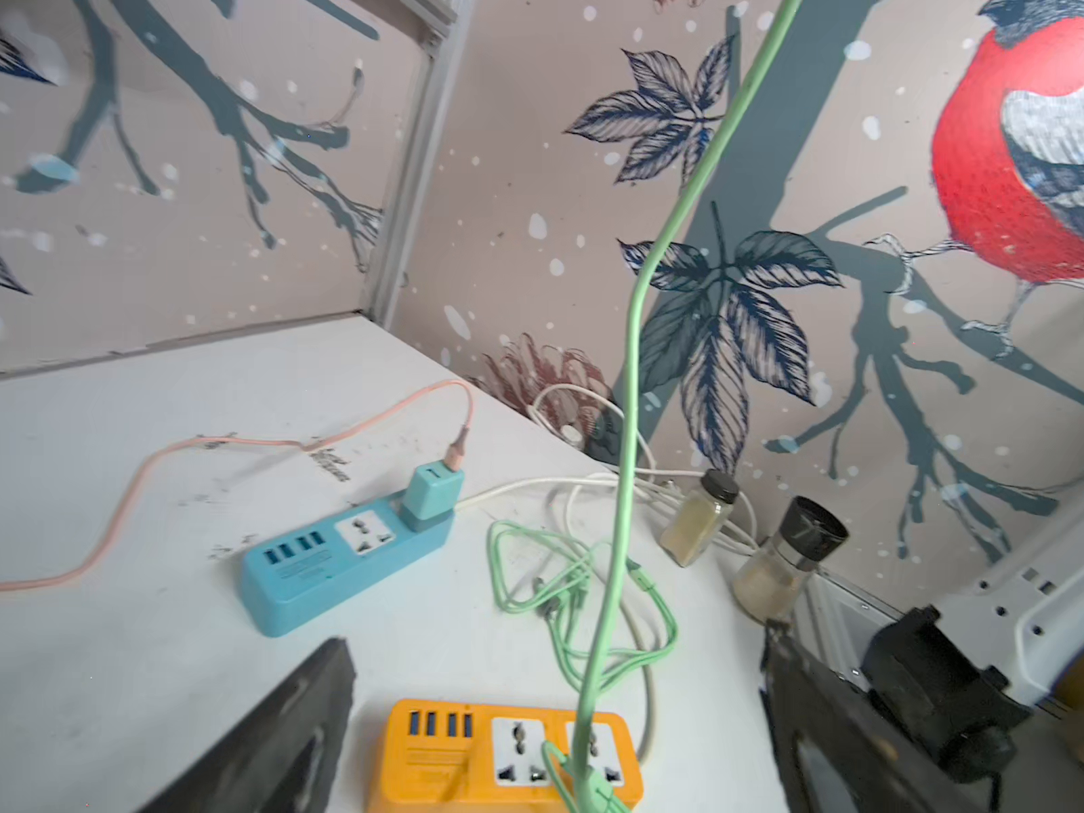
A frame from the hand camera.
- How far off is the blue power strip at (329, 560) from whoever took this picture?
- 31.9cm
- open gripper how much for the blue power strip at (329, 560)?
- 5.8cm
- how far the blue power strip at (329, 560) from the orange plastic power strip at (442, 769)
- 14.6cm
- what is distance of the orange plastic power strip at (442, 769) to the camera
- 24.6cm
